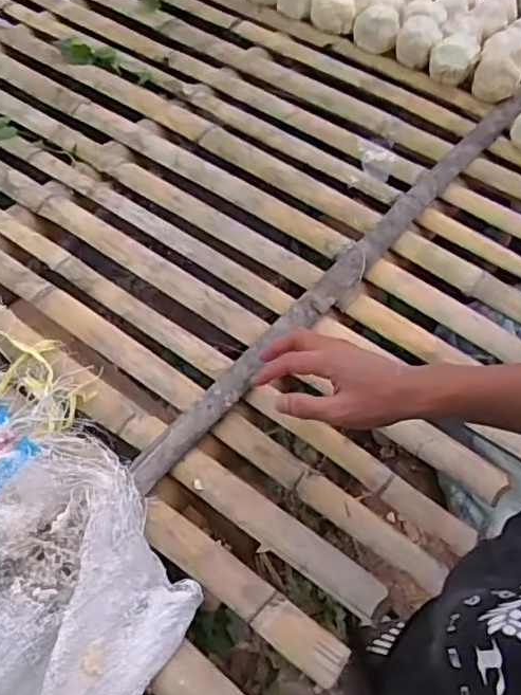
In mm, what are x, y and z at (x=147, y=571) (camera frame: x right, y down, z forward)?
(-102, 203, 575)

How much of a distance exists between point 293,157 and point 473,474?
0.501 m

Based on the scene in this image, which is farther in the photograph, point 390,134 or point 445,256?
point 390,134

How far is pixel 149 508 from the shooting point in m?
0.612

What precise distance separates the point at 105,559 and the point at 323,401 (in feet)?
0.785

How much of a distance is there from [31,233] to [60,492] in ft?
1.182

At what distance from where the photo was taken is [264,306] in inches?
29.85

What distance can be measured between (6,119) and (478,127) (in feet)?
2.240

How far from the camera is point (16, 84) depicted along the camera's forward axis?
96.8cm

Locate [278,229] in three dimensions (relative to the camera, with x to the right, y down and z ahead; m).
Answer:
(0.023, -0.153, 0.819)

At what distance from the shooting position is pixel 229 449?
0.658 metres

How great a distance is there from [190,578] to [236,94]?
0.716 metres

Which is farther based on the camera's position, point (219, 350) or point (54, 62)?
point (54, 62)

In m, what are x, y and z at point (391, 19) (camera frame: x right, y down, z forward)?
(0.208, -0.520, 1.008)

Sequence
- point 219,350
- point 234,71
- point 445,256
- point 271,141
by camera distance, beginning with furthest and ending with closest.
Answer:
point 234,71, point 271,141, point 445,256, point 219,350

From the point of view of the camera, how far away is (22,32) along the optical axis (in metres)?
1.029

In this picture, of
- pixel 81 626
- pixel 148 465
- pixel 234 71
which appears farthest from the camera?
pixel 234 71

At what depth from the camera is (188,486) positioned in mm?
630

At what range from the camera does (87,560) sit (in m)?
0.558

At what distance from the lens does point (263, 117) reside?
0.941 m

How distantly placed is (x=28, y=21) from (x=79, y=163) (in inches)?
15.14

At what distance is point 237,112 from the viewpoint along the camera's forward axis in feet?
3.079

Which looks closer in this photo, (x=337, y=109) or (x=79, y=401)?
(x=79, y=401)
